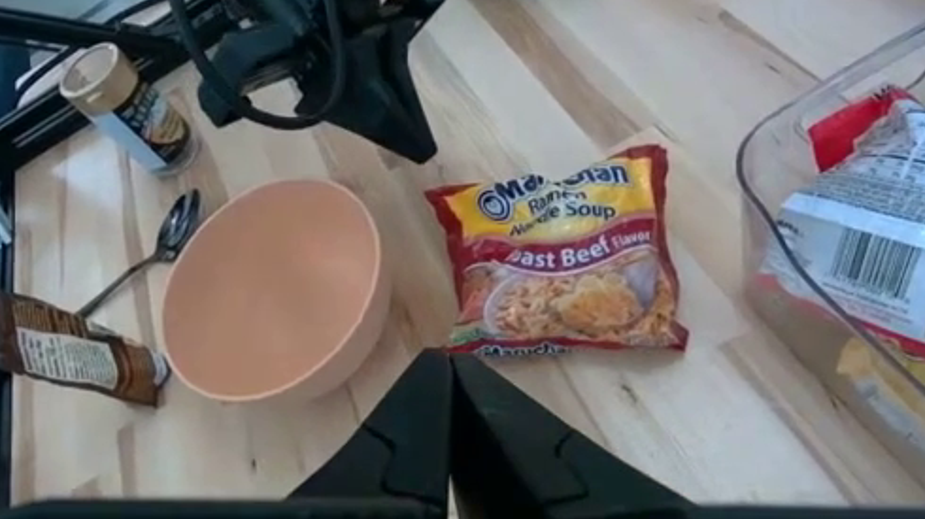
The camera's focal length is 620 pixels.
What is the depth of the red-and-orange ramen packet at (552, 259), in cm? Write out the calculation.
Physical size ≈ 11.8 cm
Edges: (454, 270), (664, 247)
Size in pixels = √((664 − 454)² + (270 − 247)²) = 211 px
Distance = focal length × physical size / size in pixels = 620 × 11.8 / 211 = 34.7 cm
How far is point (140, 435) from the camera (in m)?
0.438
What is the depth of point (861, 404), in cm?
28.4
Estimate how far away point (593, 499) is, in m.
0.058
